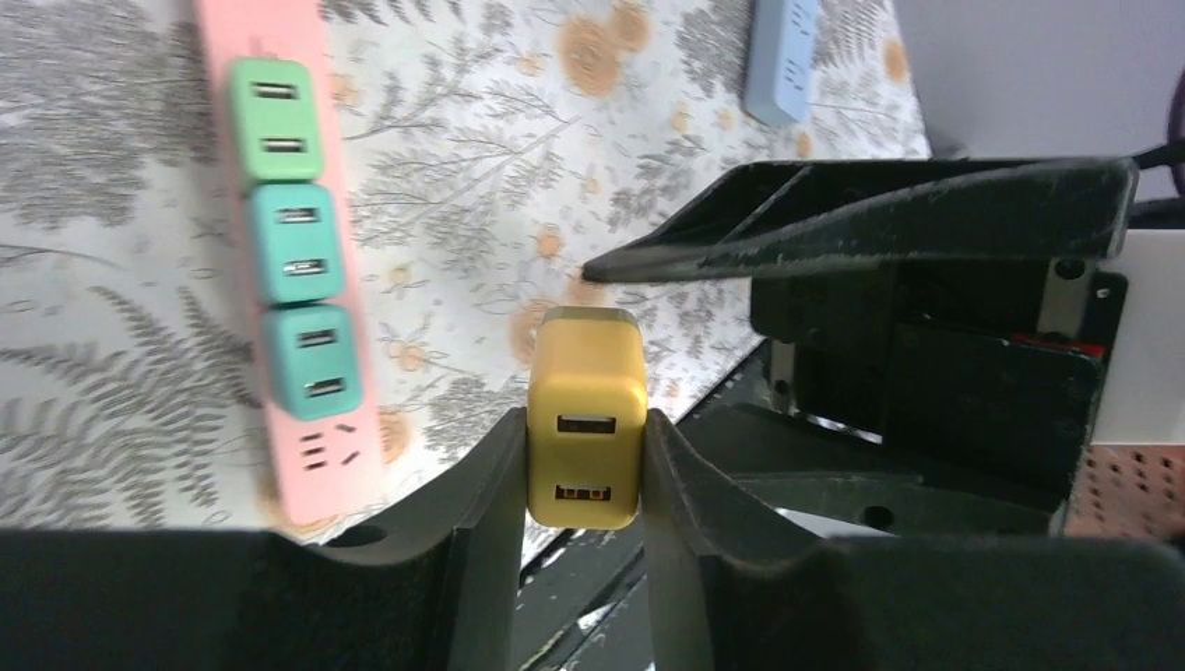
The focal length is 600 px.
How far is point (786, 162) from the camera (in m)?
0.190
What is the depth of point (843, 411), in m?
0.213
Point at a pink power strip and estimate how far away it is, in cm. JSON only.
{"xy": [257, 28], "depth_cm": 23.7}
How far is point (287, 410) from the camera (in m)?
0.212
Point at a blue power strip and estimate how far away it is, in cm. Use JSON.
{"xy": [779, 42], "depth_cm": 42.2}
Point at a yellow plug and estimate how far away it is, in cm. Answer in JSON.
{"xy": [586, 392], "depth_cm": 12.5}
